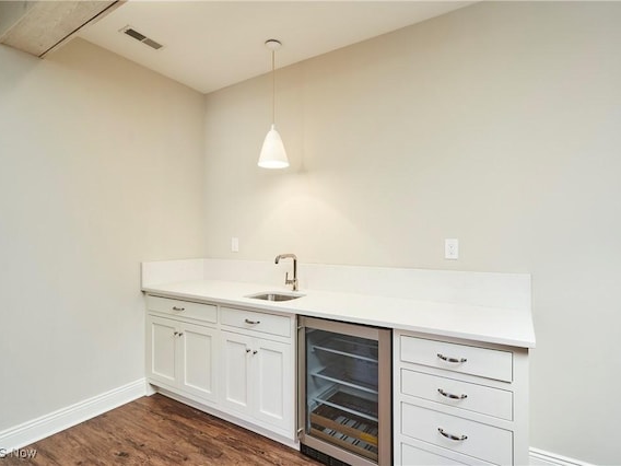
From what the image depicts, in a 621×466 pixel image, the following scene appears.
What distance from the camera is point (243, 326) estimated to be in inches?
80.4

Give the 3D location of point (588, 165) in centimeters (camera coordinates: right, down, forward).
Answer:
(140, -34, 154)

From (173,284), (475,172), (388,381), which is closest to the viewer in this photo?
(388,381)

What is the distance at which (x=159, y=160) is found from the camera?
9.06ft

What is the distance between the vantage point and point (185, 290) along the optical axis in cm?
242

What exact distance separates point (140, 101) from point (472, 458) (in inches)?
125

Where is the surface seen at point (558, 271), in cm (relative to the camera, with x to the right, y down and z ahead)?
(130, 20, 161)

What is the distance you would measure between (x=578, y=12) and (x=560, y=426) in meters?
2.13

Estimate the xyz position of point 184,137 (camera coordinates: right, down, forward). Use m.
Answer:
(-1.15, -0.87, 2.98)

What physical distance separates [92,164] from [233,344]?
160 centimetres

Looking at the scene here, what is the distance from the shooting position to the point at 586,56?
5.06 feet

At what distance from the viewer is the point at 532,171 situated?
1670mm

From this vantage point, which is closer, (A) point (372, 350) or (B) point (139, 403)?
(A) point (372, 350)

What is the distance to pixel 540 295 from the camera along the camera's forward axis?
165cm

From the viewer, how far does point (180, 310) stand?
7.82ft

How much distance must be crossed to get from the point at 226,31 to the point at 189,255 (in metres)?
1.85

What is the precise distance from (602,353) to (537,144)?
110cm

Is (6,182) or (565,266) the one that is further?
(6,182)

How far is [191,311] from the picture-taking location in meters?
2.31

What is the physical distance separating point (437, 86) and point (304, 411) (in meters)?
2.09

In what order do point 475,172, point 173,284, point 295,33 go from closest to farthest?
1. point 475,172
2. point 295,33
3. point 173,284

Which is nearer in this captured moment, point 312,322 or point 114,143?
point 312,322

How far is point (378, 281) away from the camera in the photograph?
6.97 feet
